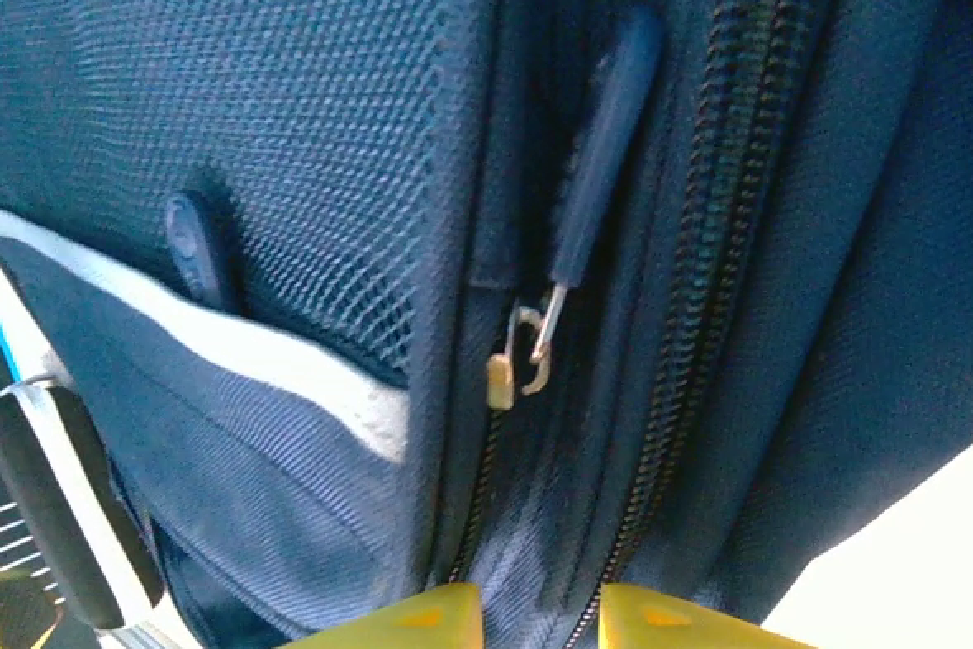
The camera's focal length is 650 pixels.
* **the zipper track located at (765, 14) left-right relation to gripper:** right
* **pre-approach gripper alignment for the bag located at (813, 301) (inches):** 1.2 to the right, 1.8 up
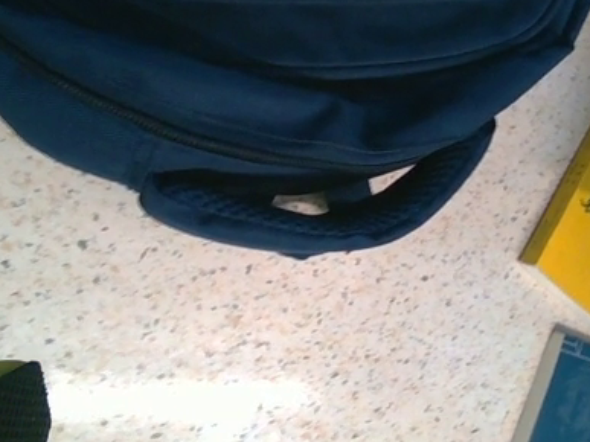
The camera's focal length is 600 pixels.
* **the zipper located at (156, 127) left-right relation to gripper:** left
* **pre-approach gripper alignment for the bag located at (229, 9) (inches):** 1.3 to the left, 1.3 up
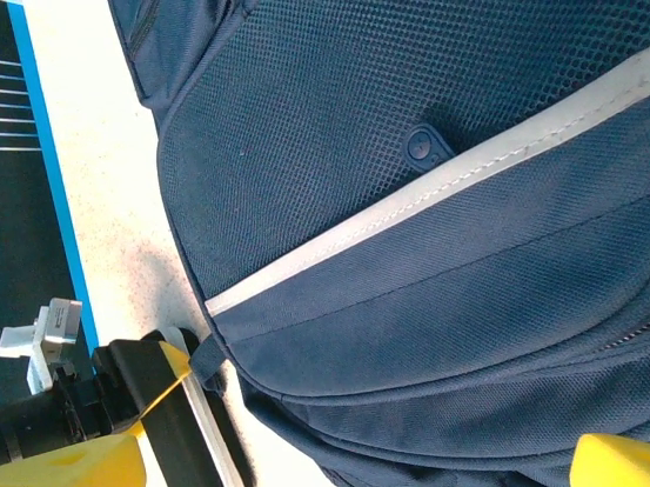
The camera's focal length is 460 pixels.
* **the bag located at (443, 208) left-right relation to gripper:** right
